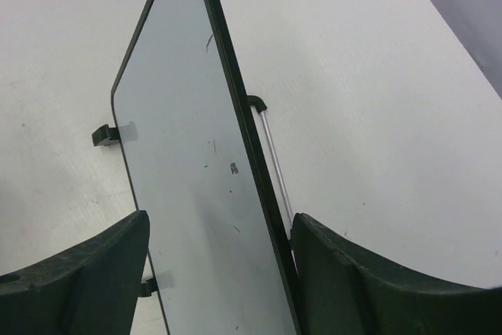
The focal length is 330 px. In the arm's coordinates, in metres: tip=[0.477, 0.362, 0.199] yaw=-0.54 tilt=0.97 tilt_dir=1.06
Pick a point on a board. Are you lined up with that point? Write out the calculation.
Board: at (203, 186)
Spot straight below the gripper: (220, 217)
Gap right in the picture ~ -0.010 m
Gap up in the picture ~ 0.016 m
Picture right, in the arm's axes = (cos(yaw), sin(yaw)) = (cos(-0.54), sin(-0.54)) = (0.858, -0.514)
Picture up, in the arm's axes = (-sin(yaw), cos(yaw)) = (0.514, 0.858)
Move = gap right * picture right + gap up * picture up = -0.010 * (0.858, -0.514) + 0.016 * (0.514, 0.858) = (0.000, 0.019) m
New position = tip + move = (0.477, 0.362) + (0.000, 0.019) = (0.477, 0.381) m
Length of the move = sqrt(0.000**2 + 0.019**2) = 0.019 m
Lined up (within 0.02 m)? 0.019 < 0.02, so yes
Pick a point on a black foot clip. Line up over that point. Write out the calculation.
Black foot clip: at (105, 135)
Spot straight below the gripper: (220, 217)
Gap right in the picture ~ -0.118 m
Gap up in the picture ~ 0.075 m
Picture right, in the arm's axes = (cos(yaw), sin(yaw)) = (cos(-0.54), sin(-0.54)) = (0.858, -0.514)
Picture up, in the arm's axes = (-sin(yaw), cos(yaw)) = (0.514, 0.858)
Move = gap right * picture right + gap up * picture up = -0.118 * (0.858, -0.514) + 0.075 * (0.514, 0.858) = (-0.063, 0.125) m
New position = tip + move = (0.477, 0.362) + (-0.063, 0.125) = (0.414, 0.487) m
Length of the move = sqrt((-0.063)**2 + 0.125**2) = 0.140 m
Lined up before moving (within 0.02 m)? 0.140 >= 0.02, so no
